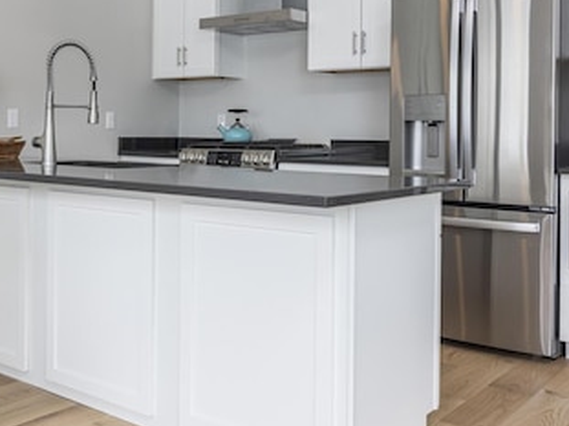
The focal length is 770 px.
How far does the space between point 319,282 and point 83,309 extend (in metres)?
1.03

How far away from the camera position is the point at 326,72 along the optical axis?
15.2 ft

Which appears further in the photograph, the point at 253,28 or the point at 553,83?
the point at 253,28

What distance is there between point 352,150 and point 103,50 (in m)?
1.77

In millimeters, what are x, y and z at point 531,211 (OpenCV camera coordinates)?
(1097, -14, 3532)

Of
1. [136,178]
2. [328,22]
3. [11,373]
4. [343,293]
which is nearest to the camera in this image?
[343,293]

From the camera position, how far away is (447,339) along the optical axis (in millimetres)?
3841

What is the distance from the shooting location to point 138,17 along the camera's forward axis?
5.21 m

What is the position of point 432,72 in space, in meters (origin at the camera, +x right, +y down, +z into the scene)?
(0.71, -0.68, 3.73)

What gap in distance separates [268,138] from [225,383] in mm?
3031

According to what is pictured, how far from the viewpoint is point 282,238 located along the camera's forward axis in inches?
86.0

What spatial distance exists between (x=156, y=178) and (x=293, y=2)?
2600 millimetres

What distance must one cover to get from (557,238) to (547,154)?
38 centimetres

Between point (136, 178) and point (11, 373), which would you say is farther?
point (11, 373)

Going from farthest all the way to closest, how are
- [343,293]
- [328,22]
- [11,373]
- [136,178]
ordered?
[328,22] → [11,373] → [136,178] → [343,293]

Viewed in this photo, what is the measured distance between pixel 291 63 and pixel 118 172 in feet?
8.48

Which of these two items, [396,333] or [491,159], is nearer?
[396,333]

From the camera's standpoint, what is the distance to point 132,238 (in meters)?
2.55

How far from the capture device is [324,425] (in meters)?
2.16

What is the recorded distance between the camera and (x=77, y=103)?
4812 millimetres

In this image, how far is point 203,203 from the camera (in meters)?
2.35

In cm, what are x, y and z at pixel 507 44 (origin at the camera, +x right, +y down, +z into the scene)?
(100, -76, 348)

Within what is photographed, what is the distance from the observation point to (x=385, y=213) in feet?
7.34
